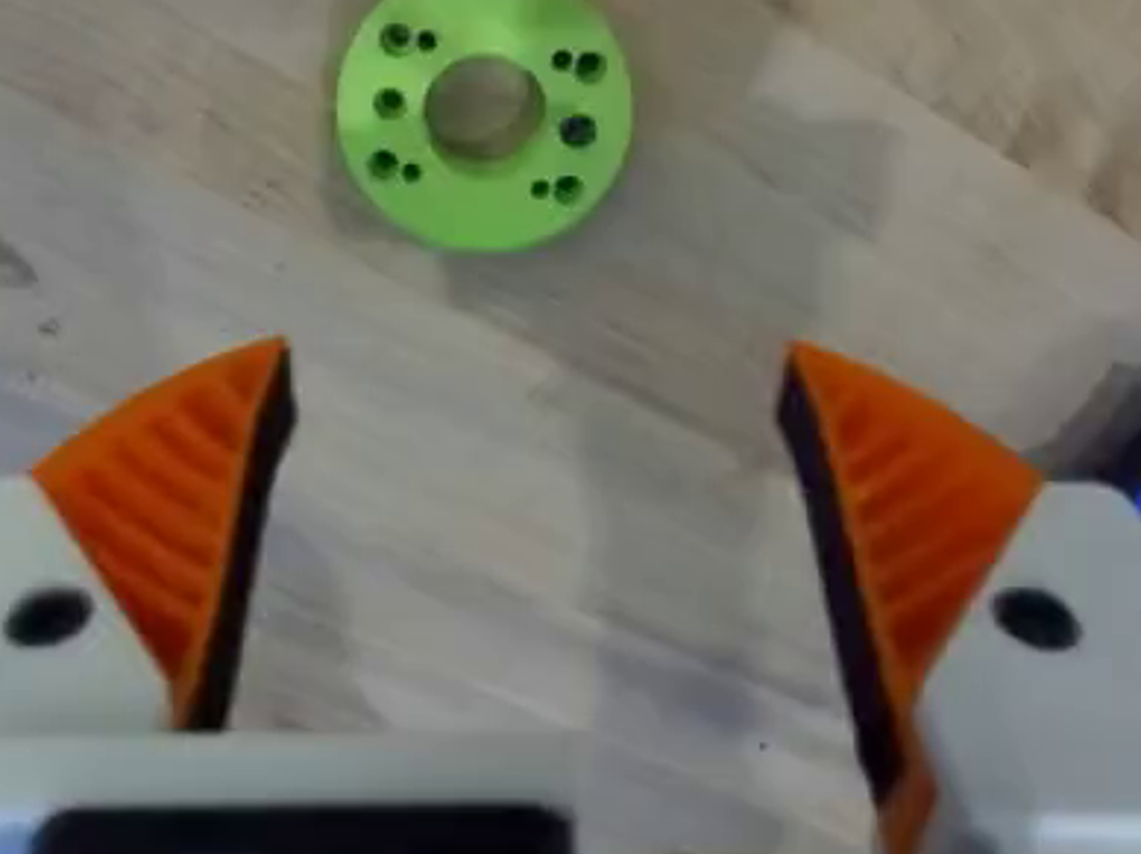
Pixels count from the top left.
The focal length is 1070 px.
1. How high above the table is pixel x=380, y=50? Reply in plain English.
Pixel x=380, y=50 is 0.8 inches above the table.
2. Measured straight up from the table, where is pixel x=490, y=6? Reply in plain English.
Measured up from the table, pixel x=490, y=6 is at 0.8 inches.
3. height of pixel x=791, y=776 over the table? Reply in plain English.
Relative to the table, the height of pixel x=791, y=776 is 0.0 inches.
